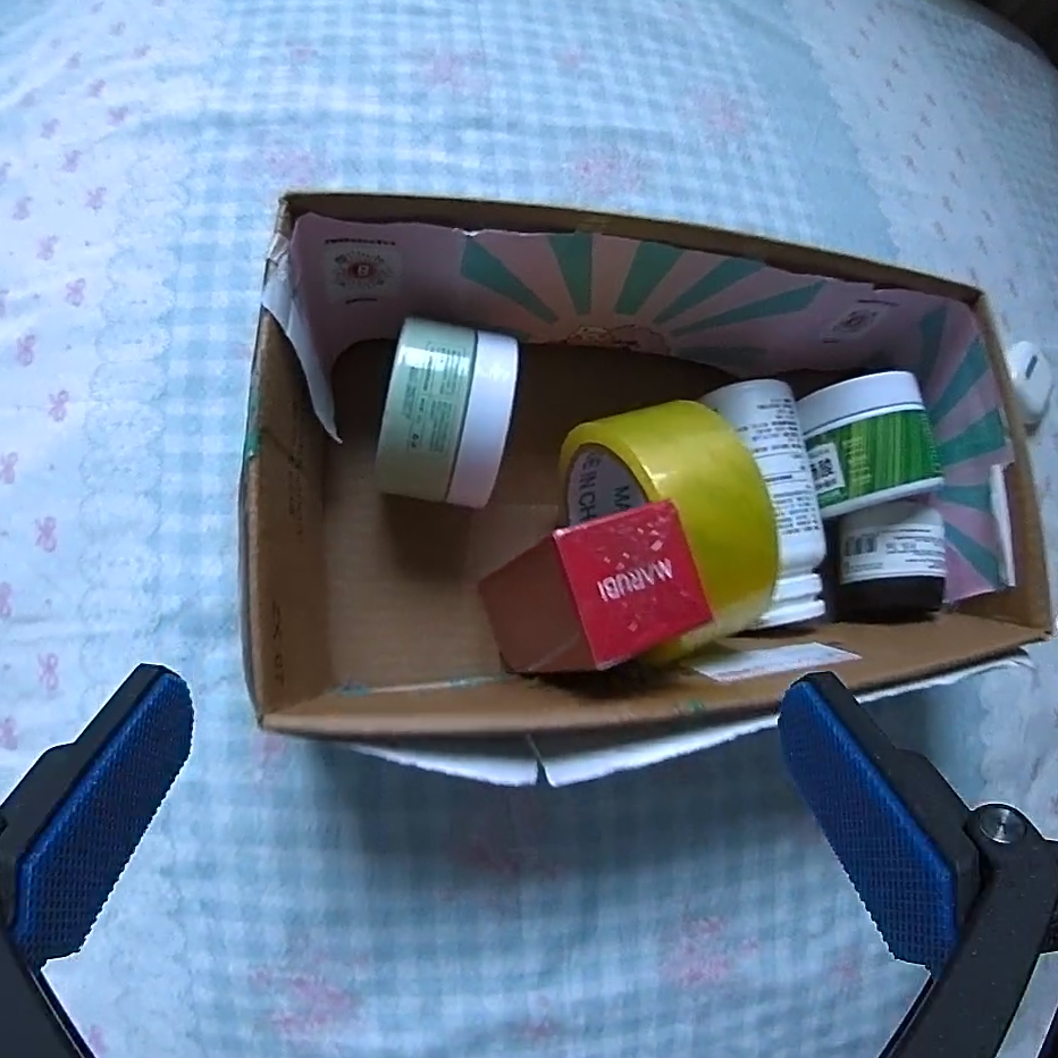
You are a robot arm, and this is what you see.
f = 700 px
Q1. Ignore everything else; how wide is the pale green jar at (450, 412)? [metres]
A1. 0.043 metres

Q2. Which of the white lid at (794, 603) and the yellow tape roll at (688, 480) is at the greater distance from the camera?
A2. the white lid

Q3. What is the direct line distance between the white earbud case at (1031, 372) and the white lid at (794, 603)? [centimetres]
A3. 27.9 centimetres

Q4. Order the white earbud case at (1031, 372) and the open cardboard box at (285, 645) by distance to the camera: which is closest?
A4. the open cardboard box

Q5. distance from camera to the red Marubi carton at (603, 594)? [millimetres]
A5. 193 millimetres

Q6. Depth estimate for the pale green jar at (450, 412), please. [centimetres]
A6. 23.7 centimetres

